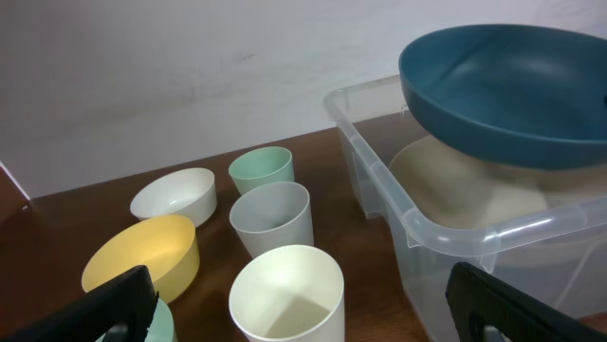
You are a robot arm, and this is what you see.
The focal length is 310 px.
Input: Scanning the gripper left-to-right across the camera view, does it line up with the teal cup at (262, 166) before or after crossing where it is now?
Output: before
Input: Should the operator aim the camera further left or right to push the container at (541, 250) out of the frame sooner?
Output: left
